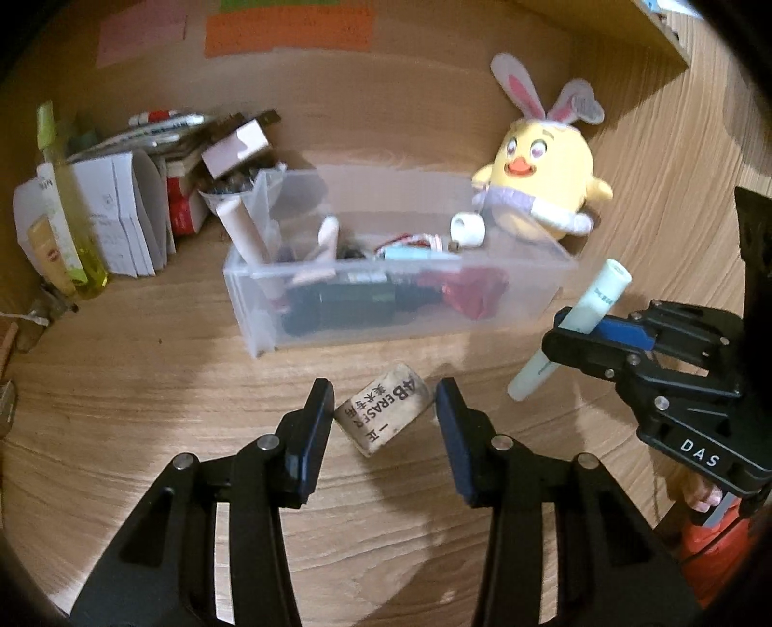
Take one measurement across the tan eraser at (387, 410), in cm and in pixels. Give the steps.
True size: about 2.3 cm
Endpoints: (367, 385), (402, 429)
Size in the image = sqrt((402 - 367)^2 + (429 - 385)^2) = 56 px
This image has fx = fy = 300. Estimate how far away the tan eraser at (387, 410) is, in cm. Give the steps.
Distance = focal length * true size / size in the image = 300 * 2.3 / 56 = 12.3 cm
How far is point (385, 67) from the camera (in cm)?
28.1
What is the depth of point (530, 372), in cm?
16.2
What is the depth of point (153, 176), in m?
0.196
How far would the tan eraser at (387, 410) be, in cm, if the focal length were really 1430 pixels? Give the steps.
Distance = focal length * true size / size in the image = 1430 * 2.3 / 56 = 58.7 cm
